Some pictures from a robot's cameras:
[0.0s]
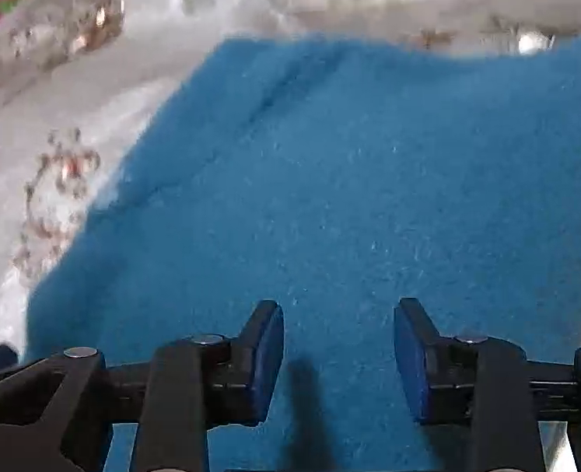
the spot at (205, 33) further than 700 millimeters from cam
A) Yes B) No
B
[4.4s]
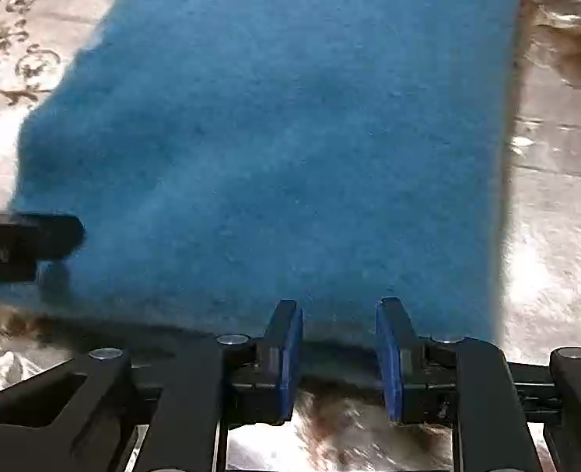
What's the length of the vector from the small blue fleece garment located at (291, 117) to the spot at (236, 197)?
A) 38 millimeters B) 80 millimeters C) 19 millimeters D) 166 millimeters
A
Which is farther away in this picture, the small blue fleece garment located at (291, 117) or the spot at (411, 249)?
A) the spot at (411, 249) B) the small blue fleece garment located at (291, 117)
B
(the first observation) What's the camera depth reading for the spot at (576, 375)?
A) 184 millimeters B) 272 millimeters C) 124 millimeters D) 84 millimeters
D
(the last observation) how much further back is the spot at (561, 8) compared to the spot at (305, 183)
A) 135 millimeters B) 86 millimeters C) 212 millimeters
A
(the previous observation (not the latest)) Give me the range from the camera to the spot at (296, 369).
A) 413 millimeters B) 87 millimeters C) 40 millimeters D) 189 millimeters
D
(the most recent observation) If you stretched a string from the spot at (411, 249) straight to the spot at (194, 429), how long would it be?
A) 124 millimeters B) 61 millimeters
A
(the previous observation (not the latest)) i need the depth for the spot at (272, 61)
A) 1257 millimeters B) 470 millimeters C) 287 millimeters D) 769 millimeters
C
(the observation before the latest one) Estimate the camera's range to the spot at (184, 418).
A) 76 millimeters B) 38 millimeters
A
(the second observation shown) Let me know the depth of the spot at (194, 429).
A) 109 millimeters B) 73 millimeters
B
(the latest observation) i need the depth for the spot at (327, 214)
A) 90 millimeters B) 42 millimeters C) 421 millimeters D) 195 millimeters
D
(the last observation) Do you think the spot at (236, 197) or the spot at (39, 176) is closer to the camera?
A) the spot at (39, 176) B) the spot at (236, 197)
B
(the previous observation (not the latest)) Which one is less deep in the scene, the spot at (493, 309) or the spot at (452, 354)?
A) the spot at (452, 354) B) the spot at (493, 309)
A
